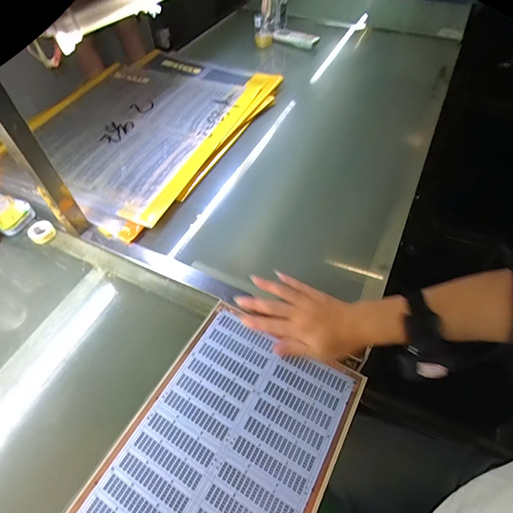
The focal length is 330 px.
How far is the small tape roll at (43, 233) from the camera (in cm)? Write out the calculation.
Endpoints: (31, 240), (51, 223)
Actual span ≈ 4.6 cm
Span in the image = √((51 - 31)² + (240 - 223)²) = 26 px
Distance from the camera = focal length × actual span / span in the image = 330 × 4.6 / 26 = 58.4 cm
